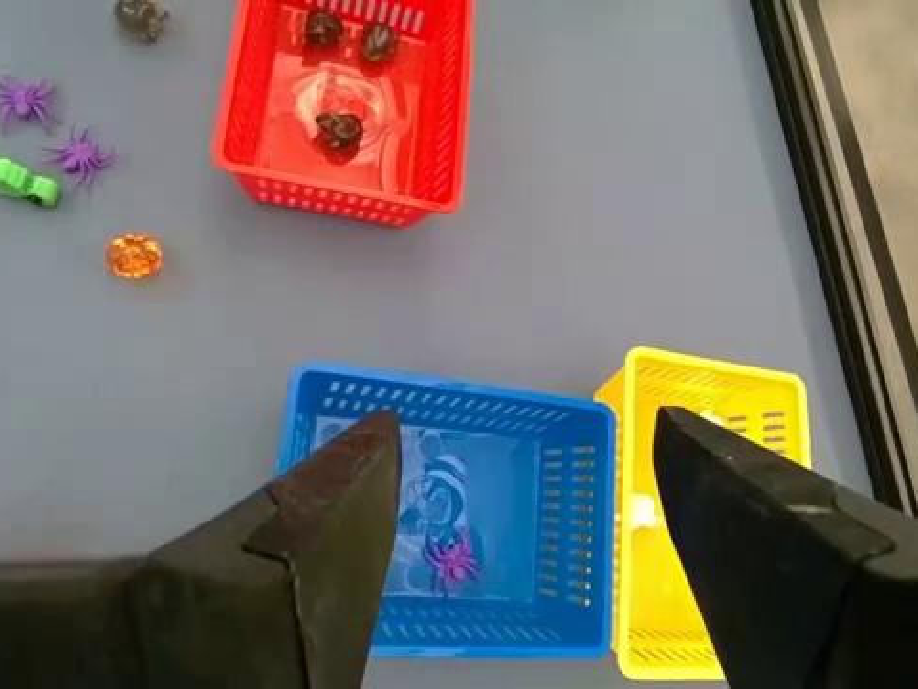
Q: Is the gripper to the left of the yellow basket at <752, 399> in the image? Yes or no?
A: yes
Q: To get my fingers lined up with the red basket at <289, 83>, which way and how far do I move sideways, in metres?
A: 0.110 left
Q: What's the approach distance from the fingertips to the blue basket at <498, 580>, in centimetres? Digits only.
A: 15.9
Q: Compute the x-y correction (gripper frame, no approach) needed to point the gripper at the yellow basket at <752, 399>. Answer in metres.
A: 0.154 right; 0.101 down
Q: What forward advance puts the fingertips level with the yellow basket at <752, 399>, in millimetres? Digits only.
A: 228
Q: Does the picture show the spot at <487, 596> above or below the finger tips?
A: below
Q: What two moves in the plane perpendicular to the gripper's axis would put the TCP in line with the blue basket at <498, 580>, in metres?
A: 0.005 right; 0.171 down
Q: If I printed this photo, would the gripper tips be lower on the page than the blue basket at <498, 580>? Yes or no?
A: no
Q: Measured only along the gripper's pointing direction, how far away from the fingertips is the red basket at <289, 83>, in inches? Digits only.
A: 10.9
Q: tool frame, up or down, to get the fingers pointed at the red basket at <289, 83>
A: up
